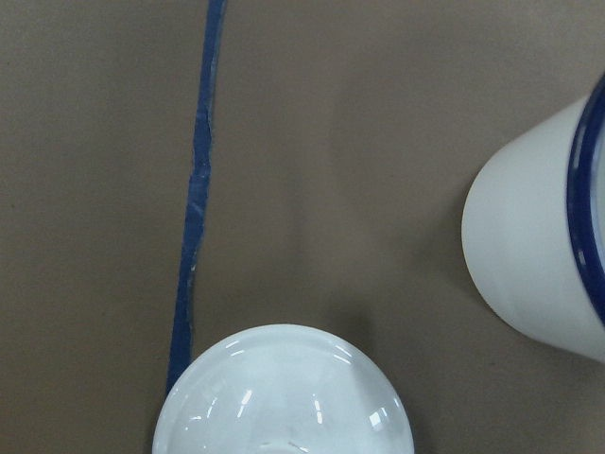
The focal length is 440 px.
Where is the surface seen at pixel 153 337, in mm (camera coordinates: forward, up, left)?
(200, -49, 68)

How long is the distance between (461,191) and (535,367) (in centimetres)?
8.4

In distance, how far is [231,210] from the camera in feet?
0.669

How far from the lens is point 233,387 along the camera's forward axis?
0.181 meters

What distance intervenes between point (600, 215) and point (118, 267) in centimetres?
18.6

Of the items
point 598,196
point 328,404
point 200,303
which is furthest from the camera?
point 200,303

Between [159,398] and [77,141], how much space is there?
12.6 centimetres

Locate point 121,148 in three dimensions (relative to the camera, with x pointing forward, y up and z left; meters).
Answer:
(0.208, 0.038, 0.086)

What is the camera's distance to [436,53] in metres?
0.207

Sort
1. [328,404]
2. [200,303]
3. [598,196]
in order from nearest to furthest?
[598,196], [328,404], [200,303]

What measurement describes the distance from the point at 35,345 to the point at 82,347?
22 mm

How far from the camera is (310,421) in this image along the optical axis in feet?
0.586

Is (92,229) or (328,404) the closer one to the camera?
(328,404)

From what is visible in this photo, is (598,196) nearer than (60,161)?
Yes

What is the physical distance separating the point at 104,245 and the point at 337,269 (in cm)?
10.9

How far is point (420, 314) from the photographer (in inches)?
7.75

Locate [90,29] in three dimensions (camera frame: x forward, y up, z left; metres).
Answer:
(0.213, 0.097, 0.103)

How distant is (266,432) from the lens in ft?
0.587

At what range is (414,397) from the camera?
19.3cm

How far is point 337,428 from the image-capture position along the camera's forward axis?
178mm

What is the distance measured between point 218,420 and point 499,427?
0.121 meters

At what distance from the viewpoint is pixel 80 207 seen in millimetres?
206

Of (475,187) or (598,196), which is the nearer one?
(598,196)
